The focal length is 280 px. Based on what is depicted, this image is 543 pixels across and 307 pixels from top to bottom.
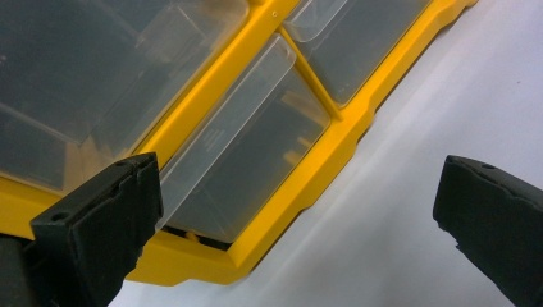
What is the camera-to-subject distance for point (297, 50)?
143mm

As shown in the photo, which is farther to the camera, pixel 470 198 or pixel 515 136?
pixel 515 136

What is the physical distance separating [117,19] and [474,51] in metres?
0.213

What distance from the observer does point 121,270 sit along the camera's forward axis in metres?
0.071

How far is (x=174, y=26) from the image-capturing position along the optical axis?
4.31 inches

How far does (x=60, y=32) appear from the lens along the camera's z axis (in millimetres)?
91

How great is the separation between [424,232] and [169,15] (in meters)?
0.166

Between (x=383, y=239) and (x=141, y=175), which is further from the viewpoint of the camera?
(x=383, y=239)

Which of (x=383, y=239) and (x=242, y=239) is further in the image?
(x=242, y=239)

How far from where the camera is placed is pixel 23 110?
0.094m

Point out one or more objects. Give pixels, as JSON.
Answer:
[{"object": "clear bottom drawer", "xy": [243, 147]}]

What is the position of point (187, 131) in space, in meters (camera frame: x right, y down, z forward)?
(-0.038, -0.010, 0.127)

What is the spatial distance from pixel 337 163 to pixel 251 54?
10.0 cm

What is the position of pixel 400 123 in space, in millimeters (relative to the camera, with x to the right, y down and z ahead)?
(89, -21, 193)

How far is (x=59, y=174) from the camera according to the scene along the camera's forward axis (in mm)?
109

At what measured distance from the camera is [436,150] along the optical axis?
0.563 ft

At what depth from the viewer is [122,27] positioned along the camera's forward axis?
100mm

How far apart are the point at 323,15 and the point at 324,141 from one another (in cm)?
8.1
